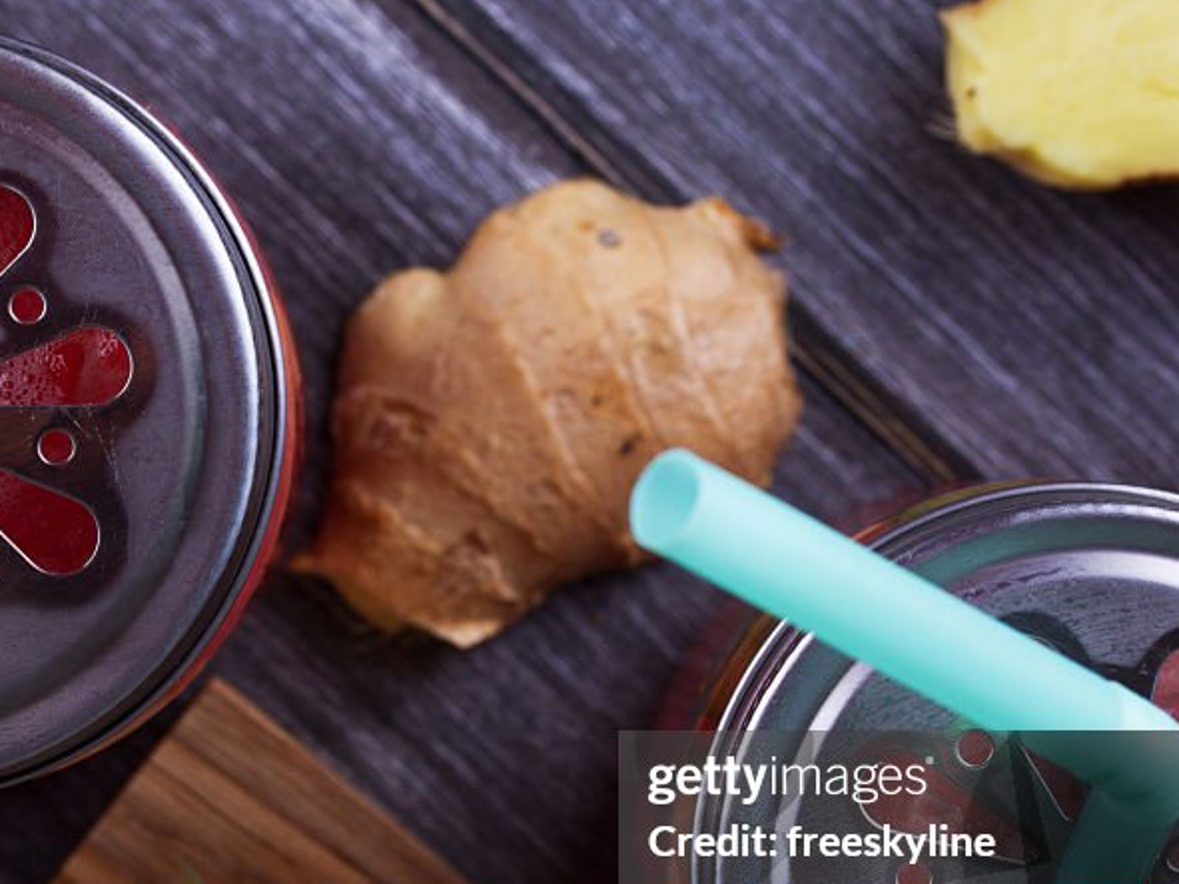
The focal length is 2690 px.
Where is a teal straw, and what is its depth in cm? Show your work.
Pixel: (942, 667)
Edges: (653, 461), (1172, 827)
Span in the image = sqrt((1172 - 653)^2 + (827 - 461)^2) = 635 px
True span ≈ 5.1 cm
Distance from the camera = focal length * true span / span in the image = 2690 * 5.1 / 635 = 21.6 cm
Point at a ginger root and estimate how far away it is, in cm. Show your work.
Pixel: (541, 404)
Edges: (322, 575), (763, 226)
Span in the image = sqrt((763 - 322)^2 + (575 - 226)^2) = 562 px
True span ≈ 6.3 cm
Distance from the camera = focal length * true span / span in the image = 2690 * 6.3 / 562 = 30.2 cm
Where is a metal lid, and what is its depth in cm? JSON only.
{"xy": [4, 463], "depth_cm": 25.6}
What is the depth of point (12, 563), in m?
0.257
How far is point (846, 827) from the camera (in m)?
0.250
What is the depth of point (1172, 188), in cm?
31.4
